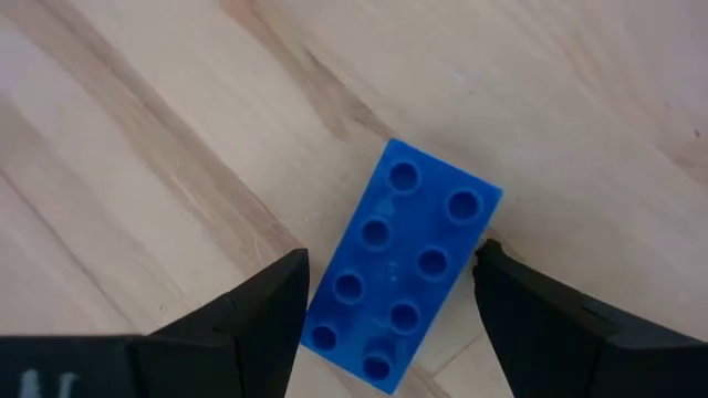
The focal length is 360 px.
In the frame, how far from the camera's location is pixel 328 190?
0.090 metres

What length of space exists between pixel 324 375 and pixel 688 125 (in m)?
0.106

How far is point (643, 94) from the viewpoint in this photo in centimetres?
8.1

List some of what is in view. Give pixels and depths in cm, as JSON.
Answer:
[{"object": "blue block", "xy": [401, 262], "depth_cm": 8.7}]

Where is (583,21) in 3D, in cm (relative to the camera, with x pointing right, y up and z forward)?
(5.1, 4.1, 8.1)

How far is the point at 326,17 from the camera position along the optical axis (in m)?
0.086

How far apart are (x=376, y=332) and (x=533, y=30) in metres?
0.080

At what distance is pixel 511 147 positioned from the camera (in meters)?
0.085

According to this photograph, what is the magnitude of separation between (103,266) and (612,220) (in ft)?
0.421

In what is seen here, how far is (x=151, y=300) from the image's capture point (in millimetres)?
94

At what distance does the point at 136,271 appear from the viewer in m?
0.094

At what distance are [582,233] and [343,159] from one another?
0.197ft

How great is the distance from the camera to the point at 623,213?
0.084 metres

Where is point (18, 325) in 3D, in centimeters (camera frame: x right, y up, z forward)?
(-9.3, -3.4, 9.8)

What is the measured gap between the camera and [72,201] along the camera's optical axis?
0.095m
